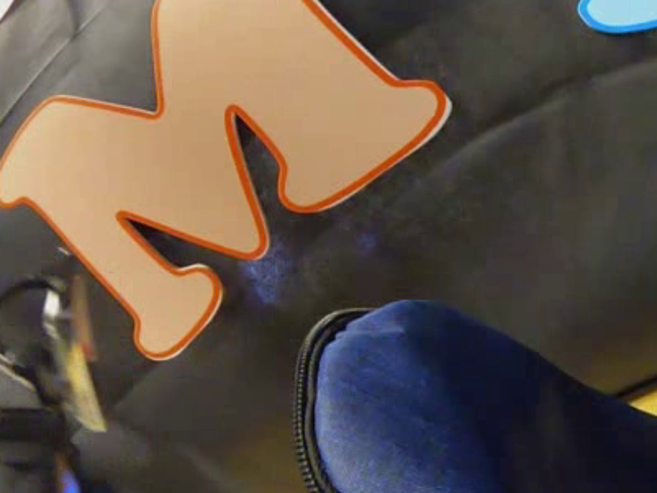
What's the z-distance of point (x=423, y=108) from the camera? Use a full sentence. The distance from the camera to point (x=423, y=108) is 13.2 inches.
What's the z-distance of point (x=526, y=136) from the camera? Use a full sentence. The distance from the camera to point (x=526, y=136) is 12.7 inches.
What's the z-distance of point (x=256, y=377) from the camera? Use a full sentence. The distance from the camera to point (x=256, y=377) is 18.8 inches.
